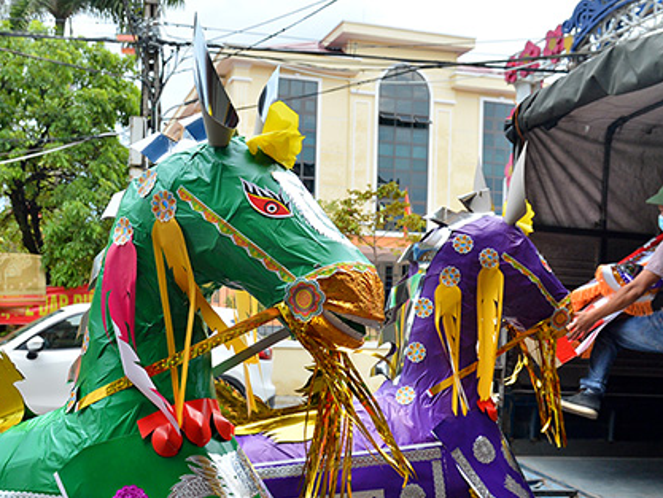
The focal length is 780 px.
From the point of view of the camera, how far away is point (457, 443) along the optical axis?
9.67 ft

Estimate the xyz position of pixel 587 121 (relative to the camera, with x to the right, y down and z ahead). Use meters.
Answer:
(1.60, -0.79, 5.09)

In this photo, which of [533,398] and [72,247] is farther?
[72,247]

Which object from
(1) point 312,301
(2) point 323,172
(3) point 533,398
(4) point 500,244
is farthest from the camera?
(2) point 323,172

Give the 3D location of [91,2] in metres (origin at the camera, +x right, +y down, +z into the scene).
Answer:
(-5.73, -5.85, 18.58)

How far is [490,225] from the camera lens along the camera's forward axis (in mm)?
3175

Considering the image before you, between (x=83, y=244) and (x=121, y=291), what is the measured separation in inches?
433

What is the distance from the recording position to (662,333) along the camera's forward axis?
13.6 feet

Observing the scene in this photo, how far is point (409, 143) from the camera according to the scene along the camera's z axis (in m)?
20.9

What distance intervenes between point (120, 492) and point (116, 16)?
18.5 m

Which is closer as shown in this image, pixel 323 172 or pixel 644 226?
pixel 644 226

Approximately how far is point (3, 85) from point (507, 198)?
11.5 m

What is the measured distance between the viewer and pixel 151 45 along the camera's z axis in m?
11.4

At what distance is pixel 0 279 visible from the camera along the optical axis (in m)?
11.7

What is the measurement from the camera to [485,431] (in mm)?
2998

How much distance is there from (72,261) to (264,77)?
26.5 feet

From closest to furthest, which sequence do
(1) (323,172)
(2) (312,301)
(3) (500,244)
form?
(2) (312,301), (3) (500,244), (1) (323,172)

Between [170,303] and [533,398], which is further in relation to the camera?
[533,398]

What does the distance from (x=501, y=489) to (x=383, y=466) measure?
0.46 m

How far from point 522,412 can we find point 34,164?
10.7 m

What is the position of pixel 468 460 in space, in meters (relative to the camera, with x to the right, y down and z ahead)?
(0.51, 0.80, 2.93)

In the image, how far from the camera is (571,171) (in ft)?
17.2

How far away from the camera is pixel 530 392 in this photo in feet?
15.2
